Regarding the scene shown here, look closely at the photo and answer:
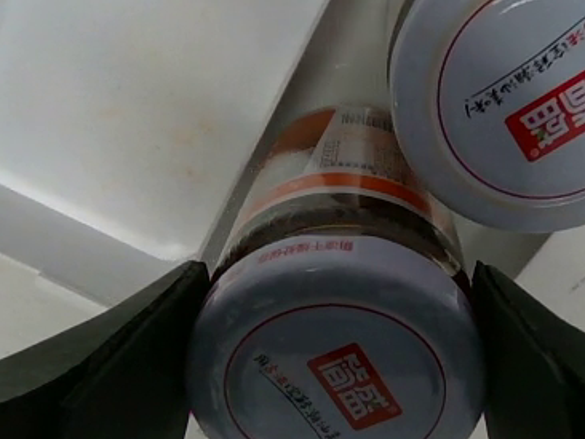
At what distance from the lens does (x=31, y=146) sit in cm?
23.8

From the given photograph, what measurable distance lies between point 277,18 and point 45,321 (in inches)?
6.40

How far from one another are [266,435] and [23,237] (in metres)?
0.155

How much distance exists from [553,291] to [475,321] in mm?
139

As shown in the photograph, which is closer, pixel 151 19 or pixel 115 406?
pixel 115 406

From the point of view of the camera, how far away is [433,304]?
0.372 ft

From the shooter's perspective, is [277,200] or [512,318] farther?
[277,200]

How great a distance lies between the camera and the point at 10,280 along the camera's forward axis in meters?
0.269

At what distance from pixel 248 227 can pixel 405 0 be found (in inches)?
2.39

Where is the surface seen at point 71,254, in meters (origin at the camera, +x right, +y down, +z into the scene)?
(-0.083, 0.013, 0.247)

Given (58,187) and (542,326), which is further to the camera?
(58,187)

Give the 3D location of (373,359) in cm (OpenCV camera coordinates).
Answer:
(1.5, 2.7, 11.8)

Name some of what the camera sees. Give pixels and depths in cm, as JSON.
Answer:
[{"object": "tray", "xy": [130, 24], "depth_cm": 21.3}]

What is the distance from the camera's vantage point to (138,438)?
104mm

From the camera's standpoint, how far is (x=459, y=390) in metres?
0.119

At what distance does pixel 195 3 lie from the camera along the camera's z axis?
0.681 feet

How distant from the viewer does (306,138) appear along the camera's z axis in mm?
177

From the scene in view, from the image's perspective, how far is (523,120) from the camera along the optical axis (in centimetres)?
11.8
